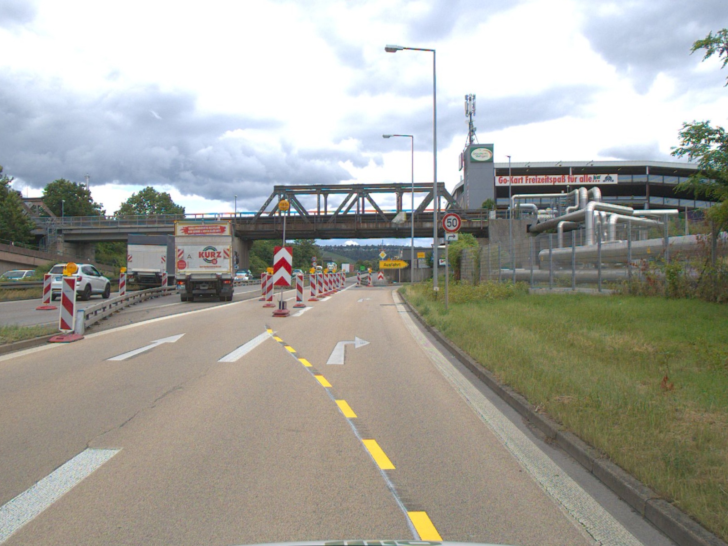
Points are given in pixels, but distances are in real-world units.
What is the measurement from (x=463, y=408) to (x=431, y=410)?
0.41 m

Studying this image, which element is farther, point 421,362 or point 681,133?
point 681,133

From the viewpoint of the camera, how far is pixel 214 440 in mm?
6636

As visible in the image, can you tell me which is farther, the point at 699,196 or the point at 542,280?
the point at 542,280

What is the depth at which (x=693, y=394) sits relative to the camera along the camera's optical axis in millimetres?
7587

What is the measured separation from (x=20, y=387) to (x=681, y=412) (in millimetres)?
7713

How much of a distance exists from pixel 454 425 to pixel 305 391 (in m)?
2.55

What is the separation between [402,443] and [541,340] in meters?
7.44

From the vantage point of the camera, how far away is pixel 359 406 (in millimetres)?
8419

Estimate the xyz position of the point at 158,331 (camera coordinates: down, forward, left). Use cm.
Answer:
(134, 1780, 502)

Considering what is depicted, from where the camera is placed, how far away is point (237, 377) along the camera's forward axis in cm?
1037

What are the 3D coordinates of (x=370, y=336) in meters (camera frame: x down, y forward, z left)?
(1.41, 17.12, -0.14)

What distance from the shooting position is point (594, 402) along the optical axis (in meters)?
7.21

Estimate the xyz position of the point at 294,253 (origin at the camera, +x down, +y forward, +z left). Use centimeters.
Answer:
(-60, 2363, 226)

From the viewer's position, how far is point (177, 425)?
282 inches

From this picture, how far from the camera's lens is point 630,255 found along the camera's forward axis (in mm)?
24195

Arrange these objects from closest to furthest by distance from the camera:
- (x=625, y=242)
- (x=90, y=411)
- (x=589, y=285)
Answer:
(x=90, y=411) < (x=625, y=242) < (x=589, y=285)

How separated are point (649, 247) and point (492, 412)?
658 inches

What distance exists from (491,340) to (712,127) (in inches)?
269

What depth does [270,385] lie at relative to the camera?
975cm

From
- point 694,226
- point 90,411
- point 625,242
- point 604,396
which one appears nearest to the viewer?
point 604,396

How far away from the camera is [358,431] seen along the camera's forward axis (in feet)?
23.2

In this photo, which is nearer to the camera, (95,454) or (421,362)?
(95,454)
